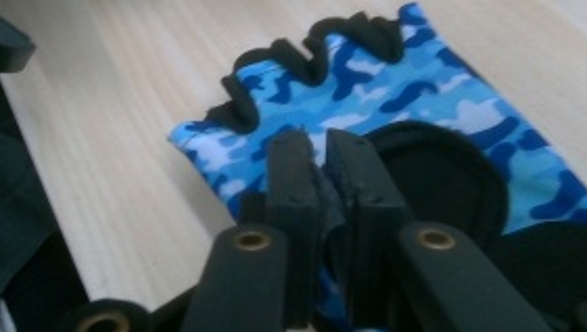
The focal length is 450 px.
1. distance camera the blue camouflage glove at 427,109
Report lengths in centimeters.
13
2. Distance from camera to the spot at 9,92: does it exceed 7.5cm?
Yes.
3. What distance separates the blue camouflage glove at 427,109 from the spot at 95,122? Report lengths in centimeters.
11
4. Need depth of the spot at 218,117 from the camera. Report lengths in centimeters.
13
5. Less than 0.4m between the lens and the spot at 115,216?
Yes.
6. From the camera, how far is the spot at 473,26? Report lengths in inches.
7
